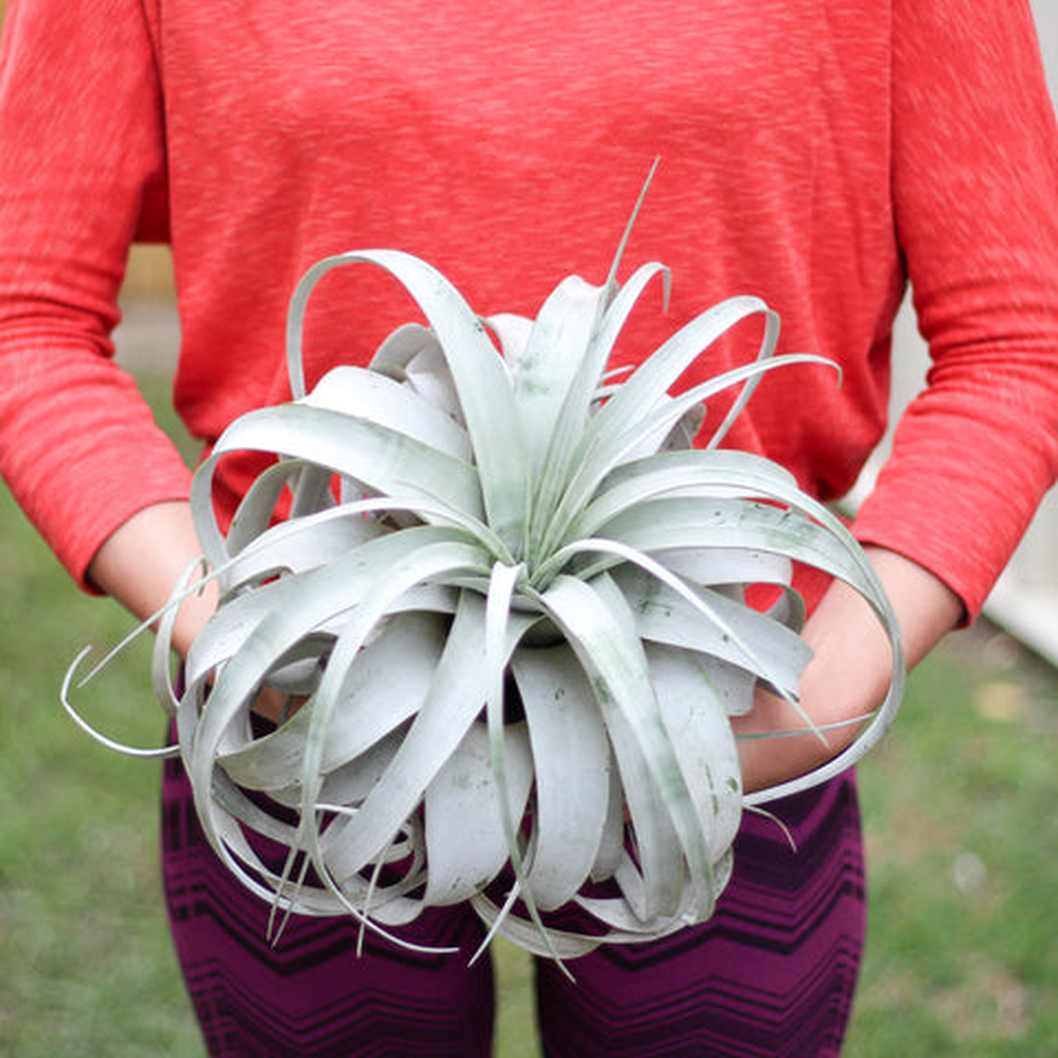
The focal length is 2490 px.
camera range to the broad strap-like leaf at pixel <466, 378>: 109.9 cm
